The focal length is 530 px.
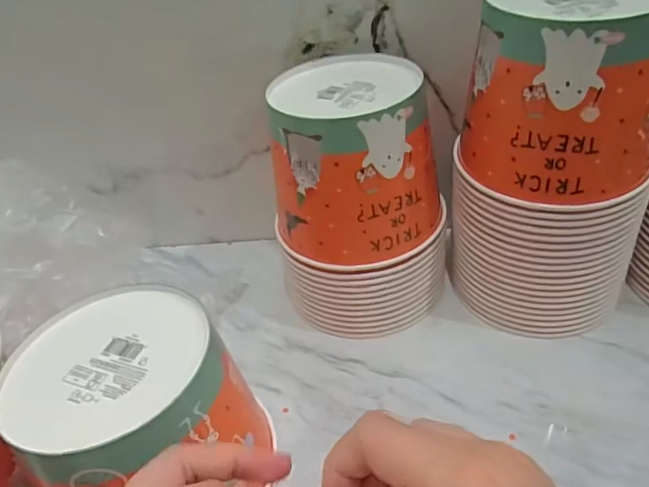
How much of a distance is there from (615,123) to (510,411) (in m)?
0.238

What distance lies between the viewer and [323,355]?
498 millimetres

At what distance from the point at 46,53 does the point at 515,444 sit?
65.5 cm

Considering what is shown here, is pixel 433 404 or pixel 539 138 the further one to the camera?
pixel 433 404

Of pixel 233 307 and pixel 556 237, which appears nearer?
pixel 556 237

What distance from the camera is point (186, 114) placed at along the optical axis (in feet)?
2.557

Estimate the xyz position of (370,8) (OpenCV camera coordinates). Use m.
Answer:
(0.042, -0.213, 0.478)

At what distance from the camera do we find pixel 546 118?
36.4 cm

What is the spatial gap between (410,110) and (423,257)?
141mm

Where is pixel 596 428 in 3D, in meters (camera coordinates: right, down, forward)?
(0.212, 0.145, 0.404)

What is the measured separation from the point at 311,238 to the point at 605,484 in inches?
11.44

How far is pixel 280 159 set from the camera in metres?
0.441

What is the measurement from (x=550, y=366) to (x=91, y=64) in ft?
2.096

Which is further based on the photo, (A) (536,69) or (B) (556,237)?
(B) (556,237)

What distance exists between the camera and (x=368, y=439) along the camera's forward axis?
0.206 meters

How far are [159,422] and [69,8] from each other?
0.586 metres

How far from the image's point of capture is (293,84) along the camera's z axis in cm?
45.8

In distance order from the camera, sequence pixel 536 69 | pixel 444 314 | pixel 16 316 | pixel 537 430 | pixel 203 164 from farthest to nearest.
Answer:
pixel 203 164 > pixel 444 314 > pixel 16 316 > pixel 537 430 > pixel 536 69

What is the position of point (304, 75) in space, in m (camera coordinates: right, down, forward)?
(-0.018, -0.148, 0.470)

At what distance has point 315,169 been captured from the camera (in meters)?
0.418

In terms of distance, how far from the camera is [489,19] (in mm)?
367

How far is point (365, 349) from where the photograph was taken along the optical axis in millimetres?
499

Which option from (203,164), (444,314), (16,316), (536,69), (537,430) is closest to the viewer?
(536,69)
